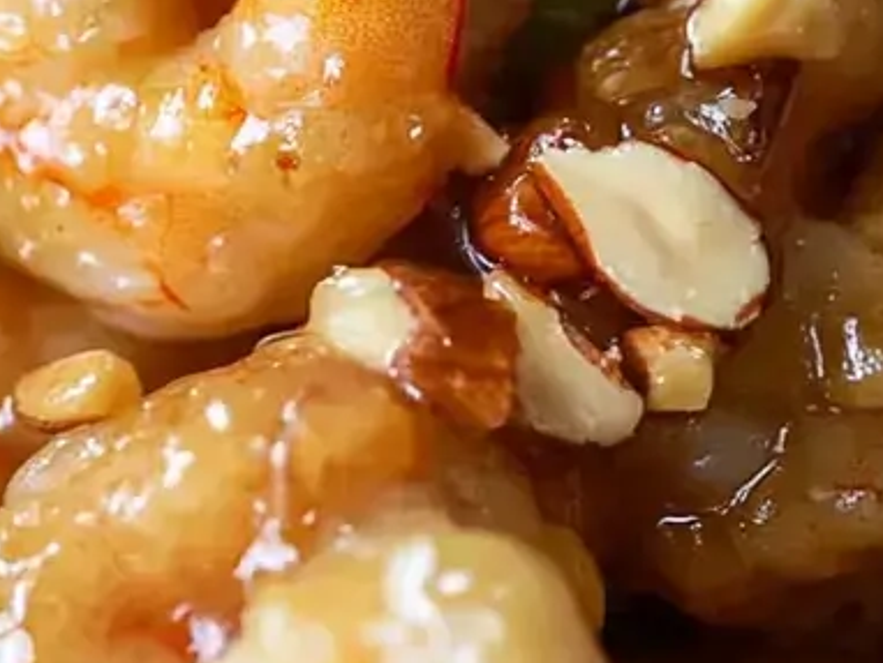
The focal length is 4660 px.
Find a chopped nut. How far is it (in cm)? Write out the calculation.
Position in the image: (659, 232)
Edge pixels: (542, 149), (759, 306)
Apparent span = sqrt((759 - 542)^2 + (306 - 149)^2) = 268 px
True span: about 1.5 cm
Depth = focal length * true span / apparent span = 4660 * 1.5 / 268 = 26.1 cm
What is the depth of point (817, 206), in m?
0.278
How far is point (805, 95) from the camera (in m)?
0.275
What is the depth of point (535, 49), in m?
0.285
